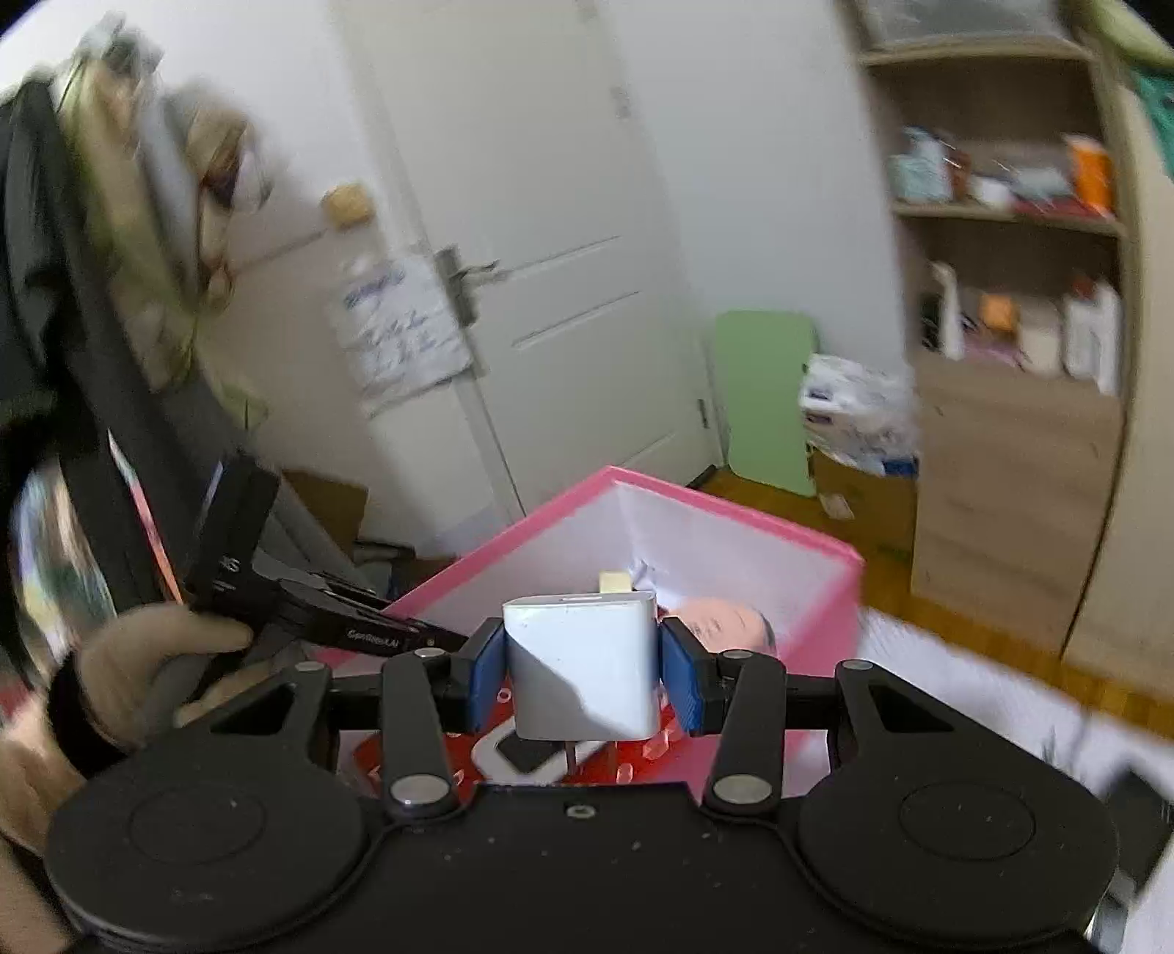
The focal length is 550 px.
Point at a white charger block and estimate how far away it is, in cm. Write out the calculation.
Position in the image: (584, 668)
Edges: (508, 664), (659, 654)
Size in the image = sqrt((659 - 508)^2 + (664 - 654)^2) = 151 px
True size: about 3.4 cm
Distance = focal length * true size / size in the image = 550 * 3.4 / 151 = 12.4 cm
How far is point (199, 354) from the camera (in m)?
0.732
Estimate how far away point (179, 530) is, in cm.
55.7
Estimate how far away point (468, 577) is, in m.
0.355
